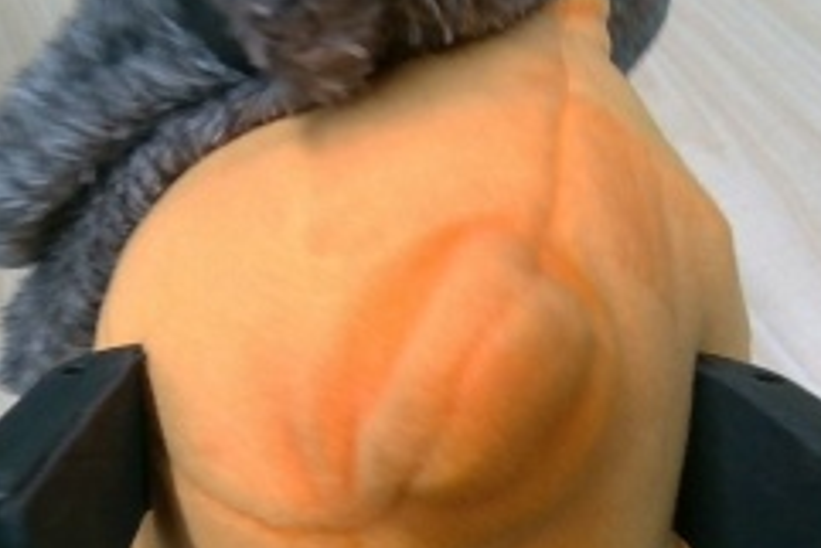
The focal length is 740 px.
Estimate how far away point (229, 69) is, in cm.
10.8
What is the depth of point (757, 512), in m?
0.08
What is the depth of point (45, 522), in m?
0.07
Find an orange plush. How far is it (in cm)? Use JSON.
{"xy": [427, 294], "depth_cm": 7.1}
